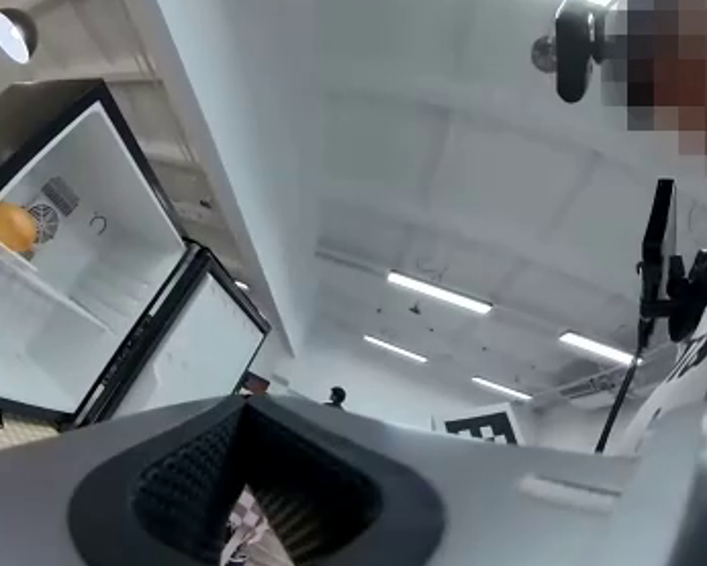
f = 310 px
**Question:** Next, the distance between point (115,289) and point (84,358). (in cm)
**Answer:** 16.5 centimetres

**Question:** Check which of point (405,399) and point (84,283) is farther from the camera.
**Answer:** point (405,399)

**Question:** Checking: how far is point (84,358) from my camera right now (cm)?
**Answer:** 45.6 centimetres

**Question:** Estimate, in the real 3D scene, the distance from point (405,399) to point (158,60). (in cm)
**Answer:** 715.6 centimetres

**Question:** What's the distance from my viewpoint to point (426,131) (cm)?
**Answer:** 296.5 centimetres

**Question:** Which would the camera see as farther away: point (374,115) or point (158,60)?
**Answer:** point (374,115)

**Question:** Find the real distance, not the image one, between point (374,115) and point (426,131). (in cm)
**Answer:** 53.3 centimetres

